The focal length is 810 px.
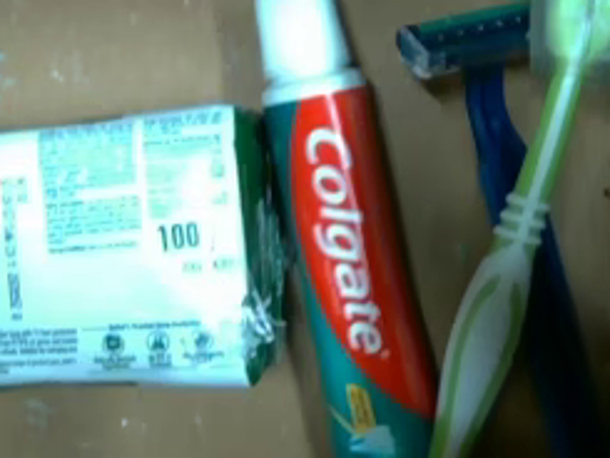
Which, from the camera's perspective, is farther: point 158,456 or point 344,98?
point 158,456

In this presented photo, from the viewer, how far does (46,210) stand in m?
0.159

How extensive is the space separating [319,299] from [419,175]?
3.7 centimetres

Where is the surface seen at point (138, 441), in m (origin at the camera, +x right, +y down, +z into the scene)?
(-0.040, 0.051, 0.194)

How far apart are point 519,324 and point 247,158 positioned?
0.212ft

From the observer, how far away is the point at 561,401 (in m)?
0.175

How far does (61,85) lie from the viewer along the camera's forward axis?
0.185 metres

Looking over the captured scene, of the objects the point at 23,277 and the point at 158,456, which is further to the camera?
the point at 158,456

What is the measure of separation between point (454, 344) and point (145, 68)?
0.091 metres

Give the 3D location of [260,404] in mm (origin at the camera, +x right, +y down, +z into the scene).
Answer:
(-10, 41, 190)

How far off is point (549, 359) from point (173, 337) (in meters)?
0.081

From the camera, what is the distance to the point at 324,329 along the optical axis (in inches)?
6.62

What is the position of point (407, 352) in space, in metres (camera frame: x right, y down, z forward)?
(0.021, 0.026, 0.168)

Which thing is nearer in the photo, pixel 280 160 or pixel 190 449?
pixel 280 160

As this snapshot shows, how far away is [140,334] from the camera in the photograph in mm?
159

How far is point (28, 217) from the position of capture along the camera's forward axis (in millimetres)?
160

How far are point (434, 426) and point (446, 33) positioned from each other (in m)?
0.082

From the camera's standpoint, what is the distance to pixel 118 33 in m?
0.182

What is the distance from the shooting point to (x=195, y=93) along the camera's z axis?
18.2cm

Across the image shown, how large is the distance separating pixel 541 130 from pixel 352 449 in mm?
78

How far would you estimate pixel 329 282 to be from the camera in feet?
0.538
